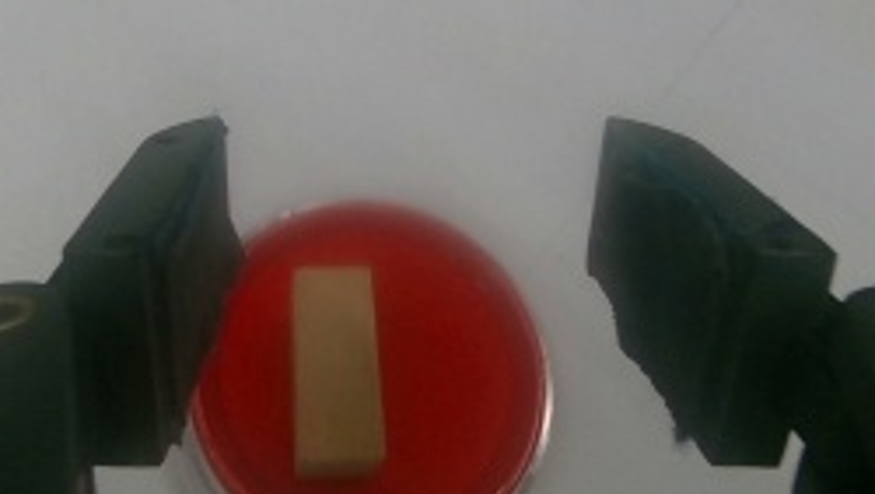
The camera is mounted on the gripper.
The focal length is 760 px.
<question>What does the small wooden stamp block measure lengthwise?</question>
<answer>Approximately 3.6 cm</answer>
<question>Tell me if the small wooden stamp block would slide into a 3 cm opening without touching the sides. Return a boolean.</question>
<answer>True</answer>
